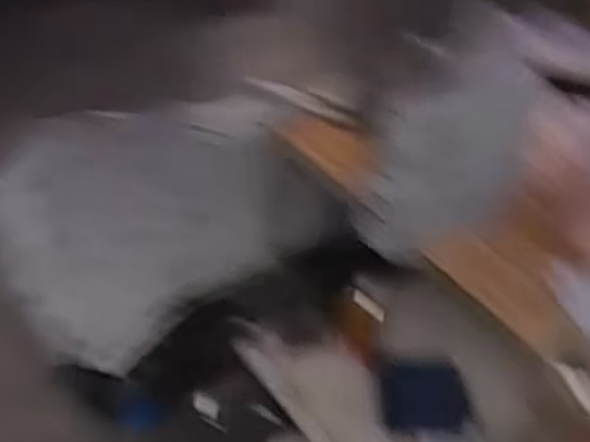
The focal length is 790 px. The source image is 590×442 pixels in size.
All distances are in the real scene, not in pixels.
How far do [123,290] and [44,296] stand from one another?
14.3 cm

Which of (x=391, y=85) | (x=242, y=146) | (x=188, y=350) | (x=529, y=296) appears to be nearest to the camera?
(x=529, y=296)

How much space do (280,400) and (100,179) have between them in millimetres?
538

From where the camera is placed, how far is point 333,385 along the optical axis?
4.600 ft

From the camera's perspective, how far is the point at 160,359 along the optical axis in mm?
1401

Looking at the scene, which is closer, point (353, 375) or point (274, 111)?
point (353, 375)

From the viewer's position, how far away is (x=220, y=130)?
1.68 metres

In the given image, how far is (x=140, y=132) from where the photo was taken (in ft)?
5.35

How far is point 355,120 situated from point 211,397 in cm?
65.5

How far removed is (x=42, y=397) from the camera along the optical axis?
1.48 metres

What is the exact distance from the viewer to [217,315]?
152.3 centimetres

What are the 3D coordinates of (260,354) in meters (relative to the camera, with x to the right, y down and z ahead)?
(-0.065, 0.252, 1.503)

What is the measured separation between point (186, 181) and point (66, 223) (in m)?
0.23

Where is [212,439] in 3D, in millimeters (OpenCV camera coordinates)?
(-167, 444, 1624)

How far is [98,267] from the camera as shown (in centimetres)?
143.2

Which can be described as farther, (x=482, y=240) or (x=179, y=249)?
(x=179, y=249)

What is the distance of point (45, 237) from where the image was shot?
148.4 centimetres

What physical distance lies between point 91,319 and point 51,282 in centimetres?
10.7

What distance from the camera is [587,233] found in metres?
1.13

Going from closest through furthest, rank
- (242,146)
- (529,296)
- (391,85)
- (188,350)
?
1. (529,296)
2. (391,85)
3. (188,350)
4. (242,146)

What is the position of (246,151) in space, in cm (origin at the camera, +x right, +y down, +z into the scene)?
(-9.6, -13.7, 157.1)

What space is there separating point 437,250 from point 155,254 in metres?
0.55

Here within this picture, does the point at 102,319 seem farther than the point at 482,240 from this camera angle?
Yes
